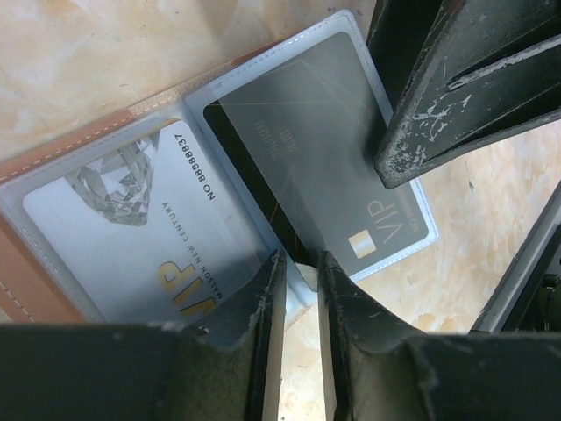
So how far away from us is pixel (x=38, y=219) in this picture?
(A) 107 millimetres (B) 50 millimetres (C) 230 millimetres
(A) 107 millimetres
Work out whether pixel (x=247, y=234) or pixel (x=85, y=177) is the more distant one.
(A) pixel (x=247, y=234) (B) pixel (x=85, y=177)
(A) pixel (x=247, y=234)
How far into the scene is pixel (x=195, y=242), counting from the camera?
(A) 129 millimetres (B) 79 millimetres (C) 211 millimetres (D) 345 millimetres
(A) 129 millimetres
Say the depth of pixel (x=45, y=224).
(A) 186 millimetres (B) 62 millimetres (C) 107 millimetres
(C) 107 millimetres
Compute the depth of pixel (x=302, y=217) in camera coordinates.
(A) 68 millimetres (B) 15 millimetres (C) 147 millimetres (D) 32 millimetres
(C) 147 millimetres
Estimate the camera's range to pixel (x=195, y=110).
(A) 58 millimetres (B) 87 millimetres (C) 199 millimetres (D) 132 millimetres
(D) 132 millimetres
